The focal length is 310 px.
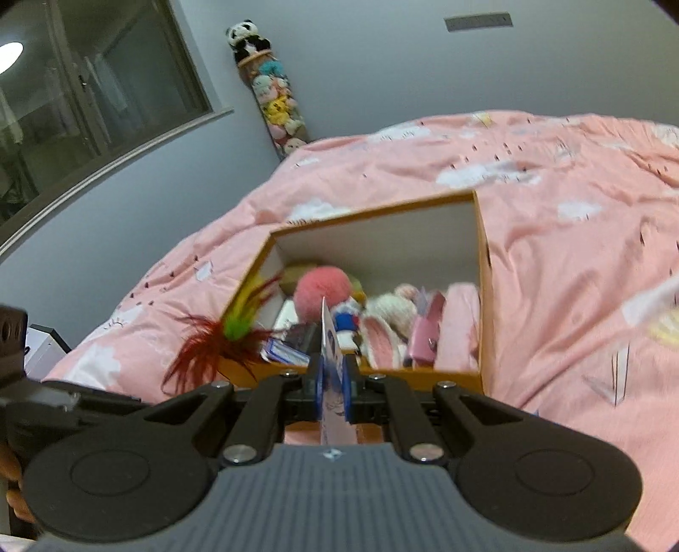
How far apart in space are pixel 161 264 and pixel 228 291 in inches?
15.43

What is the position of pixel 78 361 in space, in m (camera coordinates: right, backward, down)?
(-0.373, -0.343, 0.110)

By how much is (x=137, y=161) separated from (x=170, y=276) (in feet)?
3.63

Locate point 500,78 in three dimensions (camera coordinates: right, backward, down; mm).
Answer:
(1021, -1448, -1281)

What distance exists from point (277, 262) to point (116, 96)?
1720mm

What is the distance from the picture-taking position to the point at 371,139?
112.7 cm

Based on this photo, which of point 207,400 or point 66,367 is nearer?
point 207,400

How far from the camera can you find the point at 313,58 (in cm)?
180.5

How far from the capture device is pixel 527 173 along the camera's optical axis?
0.57 m

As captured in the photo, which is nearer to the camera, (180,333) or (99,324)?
(180,333)

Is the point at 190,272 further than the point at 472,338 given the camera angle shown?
Yes

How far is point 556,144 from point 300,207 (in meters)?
0.69

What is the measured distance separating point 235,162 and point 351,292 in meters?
1.87

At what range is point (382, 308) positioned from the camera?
30.8cm

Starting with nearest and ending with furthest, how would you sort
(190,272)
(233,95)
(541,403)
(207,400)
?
(207,400), (541,403), (190,272), (233,95)

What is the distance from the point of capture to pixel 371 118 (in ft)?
6.49

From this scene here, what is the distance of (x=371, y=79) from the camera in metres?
1.79

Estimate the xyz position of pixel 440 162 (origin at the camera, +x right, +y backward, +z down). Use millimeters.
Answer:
(240, -653, -279)

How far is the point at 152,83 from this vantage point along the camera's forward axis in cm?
142.1

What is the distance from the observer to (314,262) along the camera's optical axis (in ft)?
1.53

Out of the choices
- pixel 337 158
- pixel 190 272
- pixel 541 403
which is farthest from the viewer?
pixel 337 158

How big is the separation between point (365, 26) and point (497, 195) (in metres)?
1.85

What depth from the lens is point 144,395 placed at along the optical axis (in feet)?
1.07
